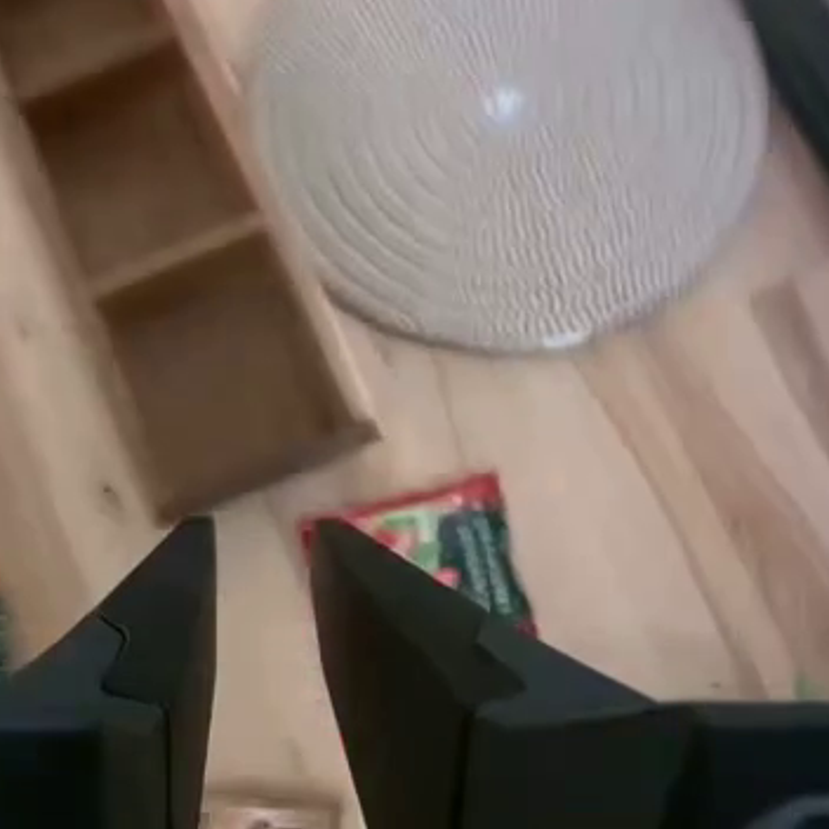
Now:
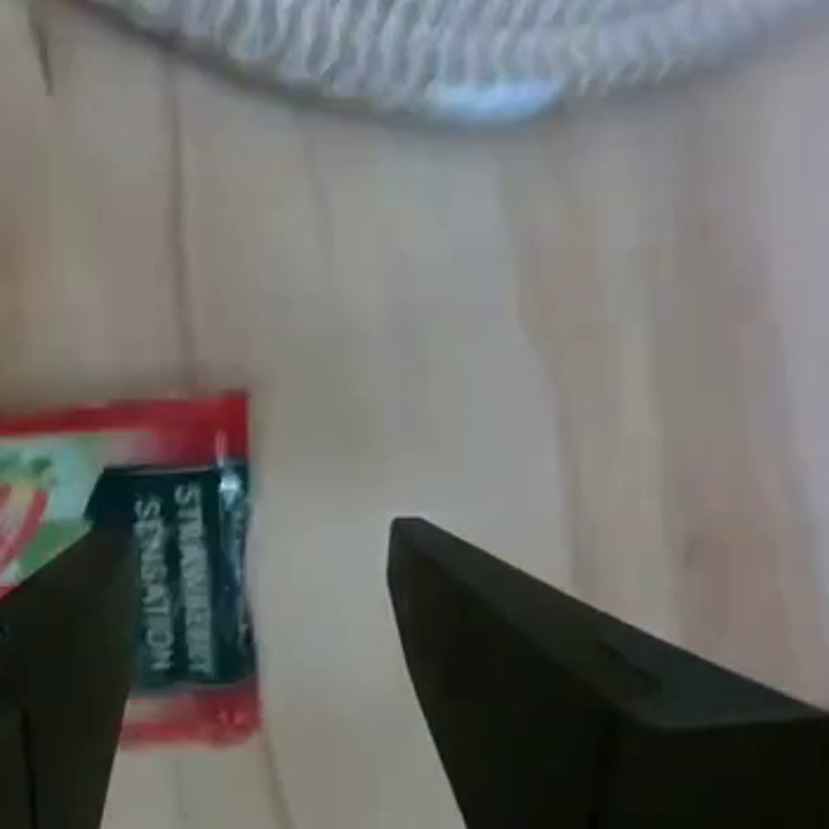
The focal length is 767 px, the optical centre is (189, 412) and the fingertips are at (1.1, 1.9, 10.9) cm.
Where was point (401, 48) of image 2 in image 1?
[524, 328]
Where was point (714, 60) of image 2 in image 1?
[650, 310]
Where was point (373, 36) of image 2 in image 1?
[512, 325]
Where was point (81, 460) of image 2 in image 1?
[429, 514]
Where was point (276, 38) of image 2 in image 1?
[475, 333]
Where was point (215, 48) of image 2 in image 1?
[452, 340]
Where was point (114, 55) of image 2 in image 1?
[410, 351]
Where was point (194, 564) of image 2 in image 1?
[491, 555]
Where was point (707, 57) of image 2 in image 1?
[647, 309]
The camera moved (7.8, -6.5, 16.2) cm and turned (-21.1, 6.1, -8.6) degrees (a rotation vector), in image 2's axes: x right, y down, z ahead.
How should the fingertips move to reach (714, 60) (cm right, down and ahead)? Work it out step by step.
Same point in image 1: (650, 310)
Lens distortion: too large to triangulate
Depth by eye ≈ 11.3 cm
Right of the camera = (x − centre x) × depth ÷ focal length = (714 − 189) × 11.3 ÷ 767 = 7.7 cm
Down from the camera = (y − centre y) × depth ÷ focal length = (60 − 412) × 11.3 ÷ 767 = -5.2 cm
From the fingertips = (right, down, depth) − fingertips = (7.7, -5.2, 11.3) − (1.1, 1.9, 10.9) = (6.6, -7.1, 0.4) cm
Between the fingers? no
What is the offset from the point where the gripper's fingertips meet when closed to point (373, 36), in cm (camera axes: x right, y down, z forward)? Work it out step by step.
Same point in image 1: (512, 325)
Lens distortion: too large to triangulate
Depth by eye ≈ 11.0 cm
Right of the camera = (x − centre x) × depth ÷ focal length = (373 − 189) × 11.0 ÷ 767 = 2.6 cm
Down from the camera = (y − centre y) × depth ÷ focal length = (36 − 412) × 11.0 ÷ 767 = -5.4 cm
From the fingertips = (right, down, depth) − fingertips = (2.6, -5.4, 11.0) − (1.1, 1.9, 10.9) = (1.5, -7.3, 0.1) cm
Between the fingers? no
